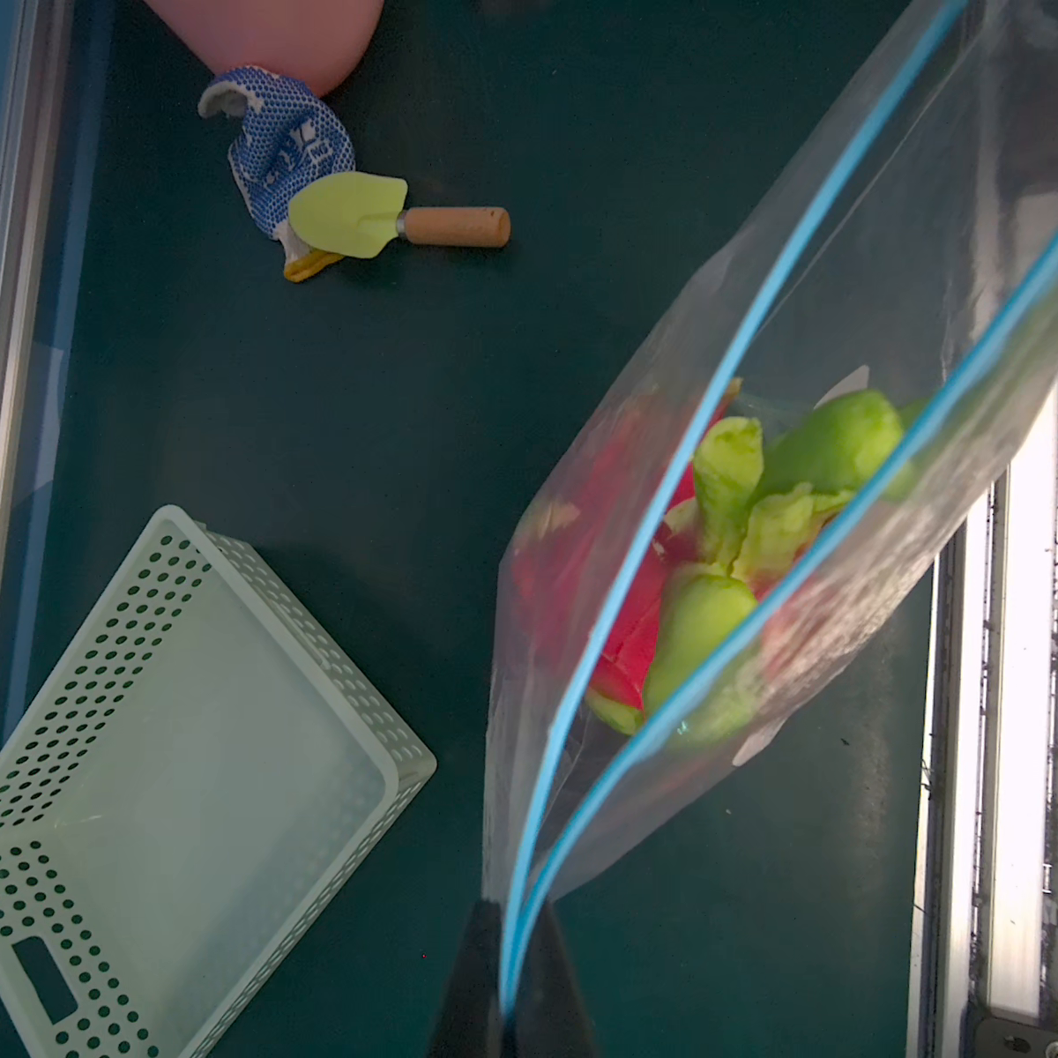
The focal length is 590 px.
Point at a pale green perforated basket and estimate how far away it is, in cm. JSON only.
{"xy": [208, 765], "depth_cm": 46.2}
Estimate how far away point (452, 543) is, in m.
0.42
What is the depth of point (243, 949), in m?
0.44
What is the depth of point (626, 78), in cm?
41.6
